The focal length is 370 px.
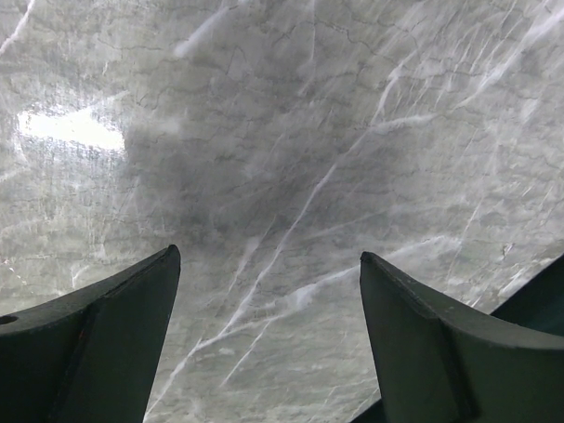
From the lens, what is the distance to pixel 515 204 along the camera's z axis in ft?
0.63

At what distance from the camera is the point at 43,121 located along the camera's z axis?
13.4 cm

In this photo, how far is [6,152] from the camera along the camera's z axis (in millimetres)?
137

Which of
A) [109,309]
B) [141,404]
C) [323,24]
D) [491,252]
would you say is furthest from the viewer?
[491,252]

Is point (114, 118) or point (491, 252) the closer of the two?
point (114, 118)

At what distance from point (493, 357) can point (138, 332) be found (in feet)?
0.31

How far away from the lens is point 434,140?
16.6cm

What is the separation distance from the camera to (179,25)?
0.417 feet

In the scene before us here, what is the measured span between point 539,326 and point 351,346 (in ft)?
0.42

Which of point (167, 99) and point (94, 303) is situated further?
point (167, 99)

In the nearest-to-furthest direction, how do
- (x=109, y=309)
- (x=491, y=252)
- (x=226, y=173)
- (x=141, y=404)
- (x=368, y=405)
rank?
(x=109, y=309), (x=141, y=404), (x=226, y=173), (x=491, y=252), (x=368, y=405)

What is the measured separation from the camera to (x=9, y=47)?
0.12 m

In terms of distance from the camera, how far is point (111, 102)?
135 millimetres

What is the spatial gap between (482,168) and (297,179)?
3.66 inches

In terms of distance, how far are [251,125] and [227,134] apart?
1.0 centimetres

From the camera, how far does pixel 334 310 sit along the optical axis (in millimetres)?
205

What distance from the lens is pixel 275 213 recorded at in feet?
0.56

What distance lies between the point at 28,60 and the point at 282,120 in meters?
0.09

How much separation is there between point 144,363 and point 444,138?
0.500 ft

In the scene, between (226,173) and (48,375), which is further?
(226,173)

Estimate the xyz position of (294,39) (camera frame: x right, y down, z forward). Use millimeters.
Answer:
(5, -64, 136)

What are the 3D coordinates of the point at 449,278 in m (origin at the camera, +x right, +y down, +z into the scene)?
(0.097, 0.039, 0.209)

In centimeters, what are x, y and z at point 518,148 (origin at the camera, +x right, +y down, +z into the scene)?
(11.5, -3.1, 17.6)
